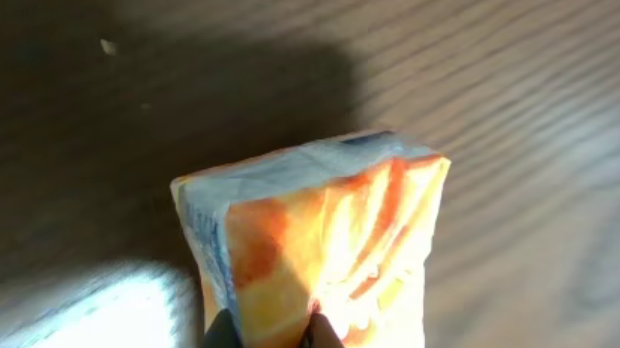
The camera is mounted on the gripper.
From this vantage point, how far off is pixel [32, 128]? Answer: Around 9 cm.
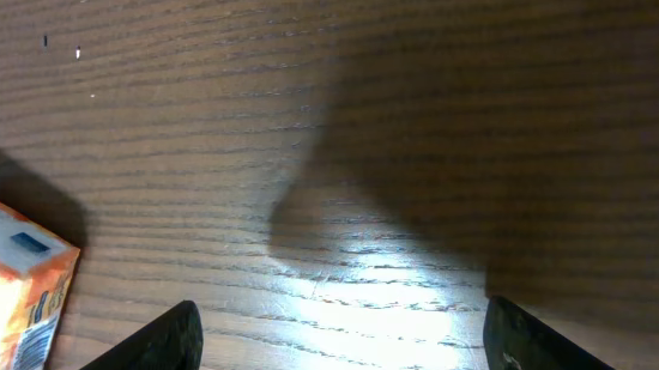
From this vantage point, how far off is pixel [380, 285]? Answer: Around 11 cm.
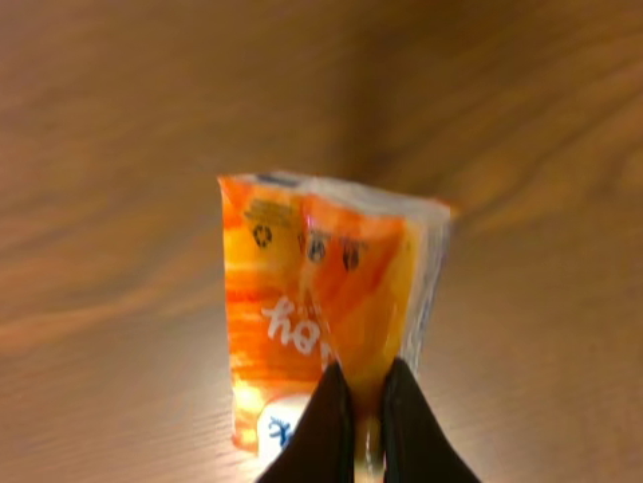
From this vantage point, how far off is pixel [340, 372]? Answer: Around 9 cm.
